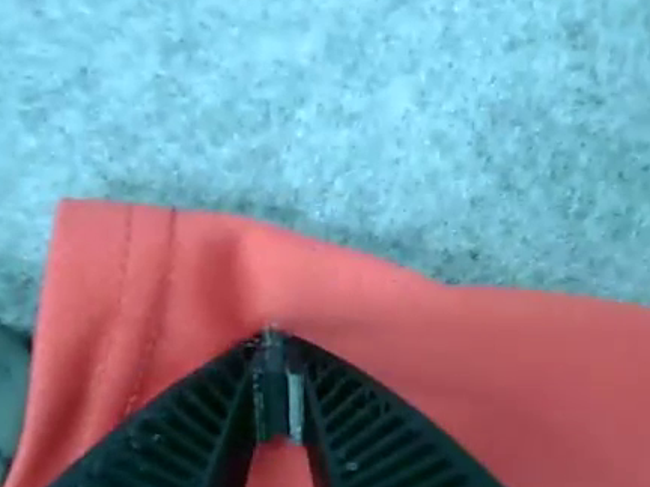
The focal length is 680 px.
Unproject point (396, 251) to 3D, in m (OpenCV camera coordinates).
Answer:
(0.013, 0.001, 0.123)

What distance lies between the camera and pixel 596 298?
0.124 m

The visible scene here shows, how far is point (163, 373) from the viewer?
11.8 cm

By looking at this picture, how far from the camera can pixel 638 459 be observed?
127 millimetres

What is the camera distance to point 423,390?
0.405ft

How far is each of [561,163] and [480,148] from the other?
0.050ft

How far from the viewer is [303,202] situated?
4.74 inches

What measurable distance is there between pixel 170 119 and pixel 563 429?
0.089 m

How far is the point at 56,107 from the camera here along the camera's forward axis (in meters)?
0.115

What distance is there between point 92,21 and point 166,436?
0.225 ft

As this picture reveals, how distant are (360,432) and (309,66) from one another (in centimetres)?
6.1

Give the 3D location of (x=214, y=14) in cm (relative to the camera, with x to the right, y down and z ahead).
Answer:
(-1.9, -3.9, 11.5)

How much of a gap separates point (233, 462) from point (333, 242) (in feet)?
0.133

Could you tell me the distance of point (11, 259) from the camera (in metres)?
0.117

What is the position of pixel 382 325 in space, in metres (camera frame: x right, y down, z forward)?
(0.010, 0.014, 0.121)

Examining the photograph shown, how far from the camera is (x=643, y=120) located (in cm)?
12.4

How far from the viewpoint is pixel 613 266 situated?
0.127 metres
